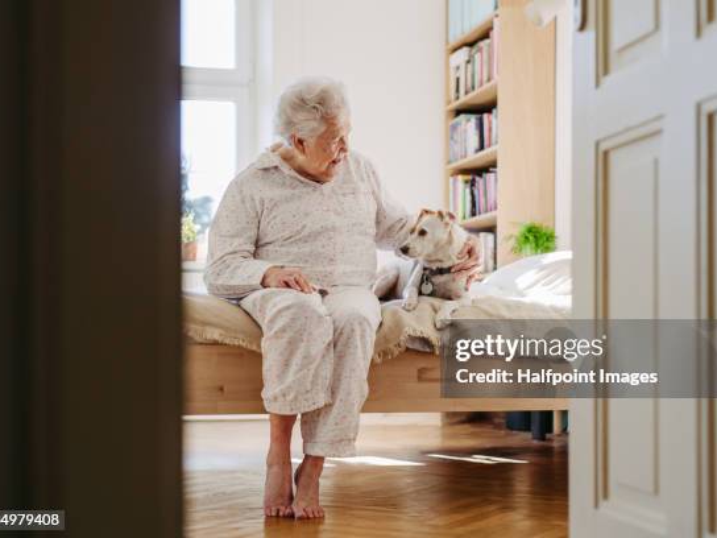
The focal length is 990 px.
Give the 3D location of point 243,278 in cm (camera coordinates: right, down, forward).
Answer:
(-33, 3, 280)

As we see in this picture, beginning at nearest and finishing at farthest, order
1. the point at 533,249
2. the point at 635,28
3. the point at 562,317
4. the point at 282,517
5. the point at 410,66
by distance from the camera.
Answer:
the point at 635,28 → the point at 282,517 → the point at 562,317 → the point at 533,249 → the point at 410,66

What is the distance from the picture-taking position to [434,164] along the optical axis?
5414 mm

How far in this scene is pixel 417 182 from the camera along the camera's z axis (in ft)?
17.7

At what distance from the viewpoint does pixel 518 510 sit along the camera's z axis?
264cm

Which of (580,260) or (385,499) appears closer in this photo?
(580,260)

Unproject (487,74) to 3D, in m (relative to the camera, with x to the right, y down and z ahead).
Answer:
(0.64, -0.97, 4.92)

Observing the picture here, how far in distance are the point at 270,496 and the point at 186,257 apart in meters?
2.95

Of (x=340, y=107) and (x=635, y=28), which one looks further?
(x=340, y=107)

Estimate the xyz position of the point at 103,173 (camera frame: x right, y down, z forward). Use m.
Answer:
(-0.09, -0.03, 0.36)

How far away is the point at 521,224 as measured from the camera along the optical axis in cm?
464

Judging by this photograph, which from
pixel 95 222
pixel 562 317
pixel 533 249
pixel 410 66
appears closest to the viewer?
pixel 95 222

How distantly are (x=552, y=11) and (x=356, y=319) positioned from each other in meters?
0.93

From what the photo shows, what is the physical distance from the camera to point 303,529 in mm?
2372

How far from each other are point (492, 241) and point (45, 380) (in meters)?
4.74

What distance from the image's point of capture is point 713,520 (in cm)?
145

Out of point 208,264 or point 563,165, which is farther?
point 563,165

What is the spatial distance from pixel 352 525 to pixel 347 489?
0.56 metres

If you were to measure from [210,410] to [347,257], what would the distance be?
1.96ft

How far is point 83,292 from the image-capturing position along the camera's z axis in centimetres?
36

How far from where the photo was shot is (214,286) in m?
2.88

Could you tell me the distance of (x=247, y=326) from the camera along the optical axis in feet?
9.23

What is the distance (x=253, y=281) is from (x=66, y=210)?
2429mm
